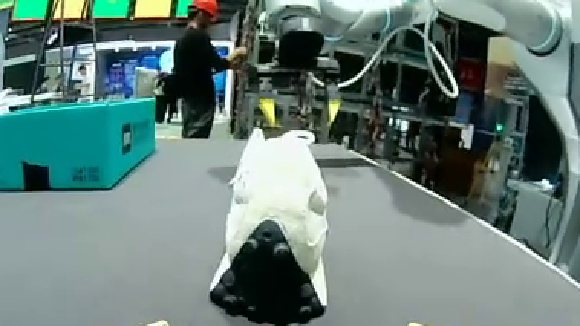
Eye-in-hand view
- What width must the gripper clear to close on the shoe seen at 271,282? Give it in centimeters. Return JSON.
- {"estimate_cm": 7.3}
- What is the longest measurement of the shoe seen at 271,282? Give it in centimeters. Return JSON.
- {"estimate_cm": 13.3}
